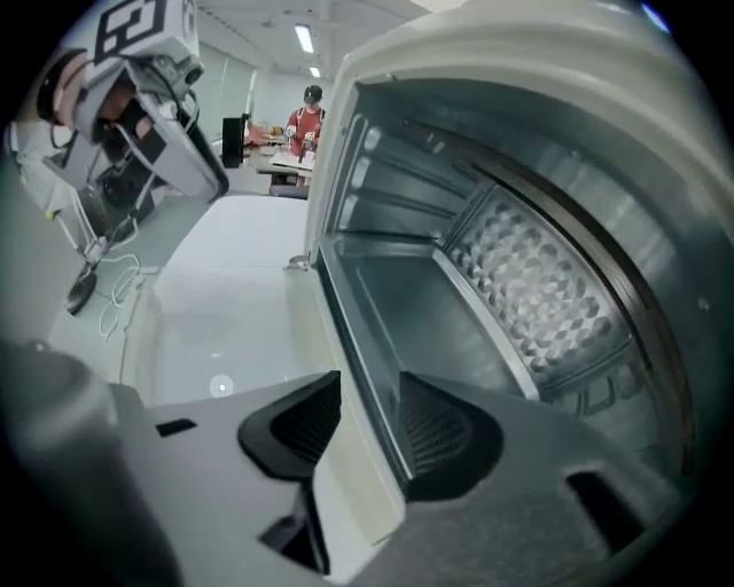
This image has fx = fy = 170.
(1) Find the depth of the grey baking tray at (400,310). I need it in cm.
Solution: Maybe 19cm.
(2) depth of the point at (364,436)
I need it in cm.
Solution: About 13cm from the camera.
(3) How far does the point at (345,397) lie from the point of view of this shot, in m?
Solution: I'd say 0.15m.
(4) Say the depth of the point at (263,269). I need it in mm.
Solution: The point at (263,269) sits about 220mm away.
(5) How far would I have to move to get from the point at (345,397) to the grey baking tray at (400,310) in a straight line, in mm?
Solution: About 108mm, straight-line.
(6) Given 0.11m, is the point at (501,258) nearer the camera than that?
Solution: no
